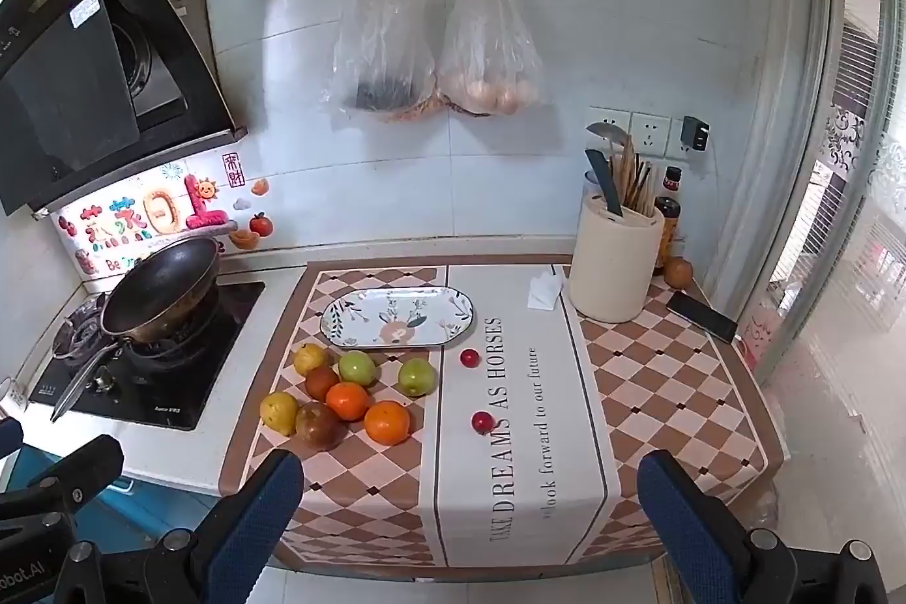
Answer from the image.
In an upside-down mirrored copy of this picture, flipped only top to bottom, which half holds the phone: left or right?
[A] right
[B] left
A
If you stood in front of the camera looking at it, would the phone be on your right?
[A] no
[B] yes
A
